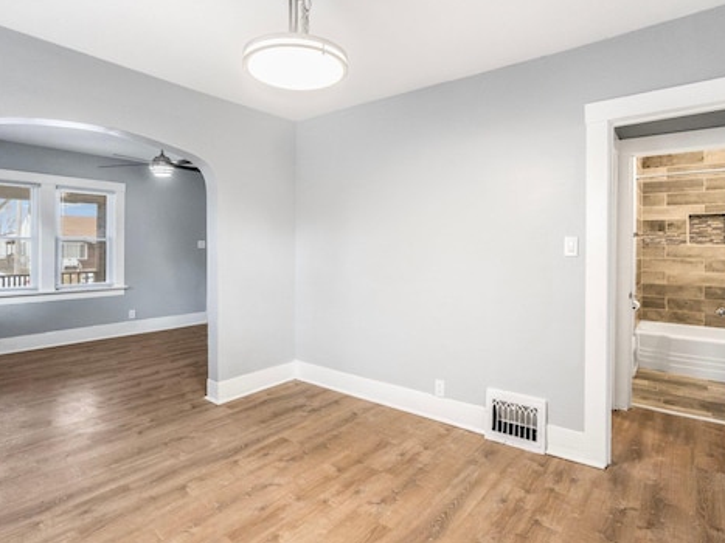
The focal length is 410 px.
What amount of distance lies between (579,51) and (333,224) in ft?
7.49

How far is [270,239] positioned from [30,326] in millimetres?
3728

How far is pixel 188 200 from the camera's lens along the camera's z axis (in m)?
6.87

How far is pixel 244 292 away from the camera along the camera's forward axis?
370 centimetres

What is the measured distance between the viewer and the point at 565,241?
101 inches

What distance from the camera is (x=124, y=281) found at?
617 centimetres

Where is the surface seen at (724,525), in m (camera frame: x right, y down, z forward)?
(1.68, 1.18, 1.93)

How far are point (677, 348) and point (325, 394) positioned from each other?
360 cm

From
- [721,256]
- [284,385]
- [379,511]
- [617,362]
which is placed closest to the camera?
[379,511]

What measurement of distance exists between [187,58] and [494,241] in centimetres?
242

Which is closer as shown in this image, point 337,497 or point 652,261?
point 337,497

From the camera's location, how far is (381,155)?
346cm

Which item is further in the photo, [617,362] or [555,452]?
[617,362]

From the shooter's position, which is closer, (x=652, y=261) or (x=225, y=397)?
(x=225, y=397)

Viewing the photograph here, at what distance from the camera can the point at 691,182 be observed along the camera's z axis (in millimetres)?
4774

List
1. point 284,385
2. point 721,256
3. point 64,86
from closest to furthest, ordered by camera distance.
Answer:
point 64,86, point 284,385, point 721,256

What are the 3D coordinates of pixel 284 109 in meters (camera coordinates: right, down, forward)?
(-0.70, -1.48, 3.72)

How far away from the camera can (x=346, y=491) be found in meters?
2.26

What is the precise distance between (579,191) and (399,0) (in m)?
1.51

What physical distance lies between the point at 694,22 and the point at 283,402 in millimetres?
3697

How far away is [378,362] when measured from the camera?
11.6 feet

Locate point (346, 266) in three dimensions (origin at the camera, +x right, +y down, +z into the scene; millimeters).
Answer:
(-140, -52, 3745)

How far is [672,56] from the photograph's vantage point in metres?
2.22
